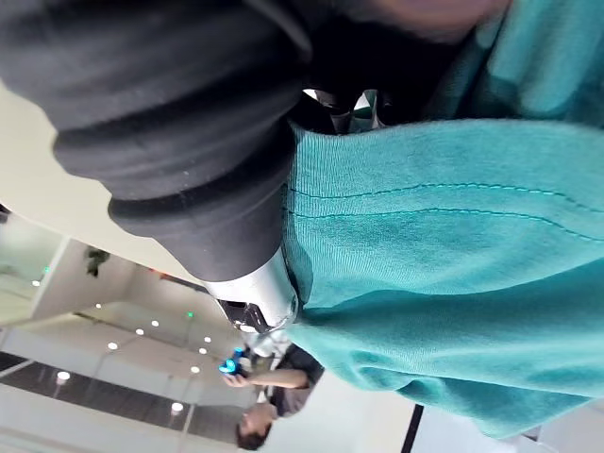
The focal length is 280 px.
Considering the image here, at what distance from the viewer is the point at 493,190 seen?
64mm

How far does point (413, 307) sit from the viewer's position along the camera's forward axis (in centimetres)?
9.3

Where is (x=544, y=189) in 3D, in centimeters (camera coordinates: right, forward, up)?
(5.6, 6.3, 1.0)

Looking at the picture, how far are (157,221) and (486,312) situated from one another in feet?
0.307

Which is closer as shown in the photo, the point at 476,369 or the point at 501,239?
the point at 501,239

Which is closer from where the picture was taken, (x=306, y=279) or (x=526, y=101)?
(x=526, y=101)

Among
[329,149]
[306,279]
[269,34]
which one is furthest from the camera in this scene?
[306,279]

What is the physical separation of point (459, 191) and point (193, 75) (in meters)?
0.058

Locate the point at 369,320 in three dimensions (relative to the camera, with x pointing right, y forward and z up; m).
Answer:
(0.027, 0.102, -0.030)

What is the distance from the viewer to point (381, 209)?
2.76 inches

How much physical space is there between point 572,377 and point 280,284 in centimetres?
11.7

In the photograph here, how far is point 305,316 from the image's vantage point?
0.111m

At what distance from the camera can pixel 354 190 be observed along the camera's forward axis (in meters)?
0.068

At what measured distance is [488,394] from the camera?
125 mm

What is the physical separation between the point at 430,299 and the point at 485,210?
3.6cm

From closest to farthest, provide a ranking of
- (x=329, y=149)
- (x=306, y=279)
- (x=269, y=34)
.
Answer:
1. (x=269, y=34)
2. (x=329, y=149)
3. (x=306, y=279)

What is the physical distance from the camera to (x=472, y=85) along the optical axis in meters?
0.066

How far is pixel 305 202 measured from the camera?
0.071m

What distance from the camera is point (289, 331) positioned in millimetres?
116

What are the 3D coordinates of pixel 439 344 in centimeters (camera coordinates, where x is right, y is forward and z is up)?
(4.7, 9.2, -3.5)

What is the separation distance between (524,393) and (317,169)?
0.137 metres

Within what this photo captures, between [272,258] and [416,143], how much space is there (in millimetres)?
44

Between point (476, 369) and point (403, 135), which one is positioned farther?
point (476, 369)
